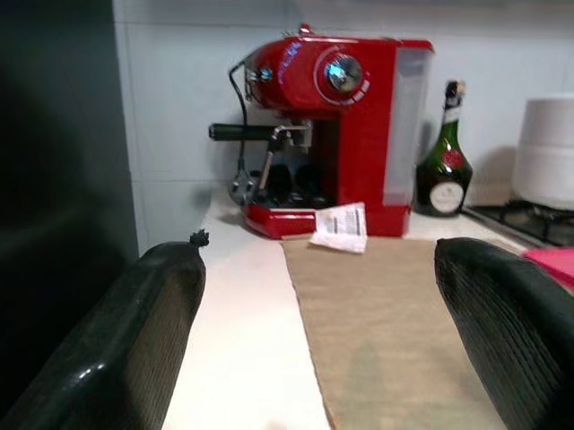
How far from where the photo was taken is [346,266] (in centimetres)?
43.7

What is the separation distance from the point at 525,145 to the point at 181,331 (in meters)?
0.68

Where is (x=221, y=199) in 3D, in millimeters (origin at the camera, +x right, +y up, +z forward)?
(-139, 29, 723)

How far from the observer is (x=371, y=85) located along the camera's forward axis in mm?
482

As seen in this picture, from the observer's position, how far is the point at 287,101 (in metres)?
0.48

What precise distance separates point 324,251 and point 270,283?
116 mm

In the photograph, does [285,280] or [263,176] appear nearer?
[285,280]

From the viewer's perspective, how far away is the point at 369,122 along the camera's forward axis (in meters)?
0.50

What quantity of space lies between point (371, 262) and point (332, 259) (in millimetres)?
49

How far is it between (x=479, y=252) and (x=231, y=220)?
1.807 ft

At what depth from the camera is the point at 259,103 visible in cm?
52.8

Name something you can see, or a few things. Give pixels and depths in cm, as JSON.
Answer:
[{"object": "red espresso machine", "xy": [336, 134], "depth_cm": 51.2}, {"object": "green bottle", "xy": [444, 165], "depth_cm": 64.2}, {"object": "beige mat", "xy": [386, 332], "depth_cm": 30.2}]

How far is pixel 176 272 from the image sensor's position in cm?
7.9

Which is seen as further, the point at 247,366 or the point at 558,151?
the point at 558,151

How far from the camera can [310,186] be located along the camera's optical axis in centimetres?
60.3

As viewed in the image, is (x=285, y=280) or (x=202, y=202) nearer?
(x=285, y=280)

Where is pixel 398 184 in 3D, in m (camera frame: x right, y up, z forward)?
(0.156, 0.043, 0.525)

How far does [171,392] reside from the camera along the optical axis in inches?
3.22
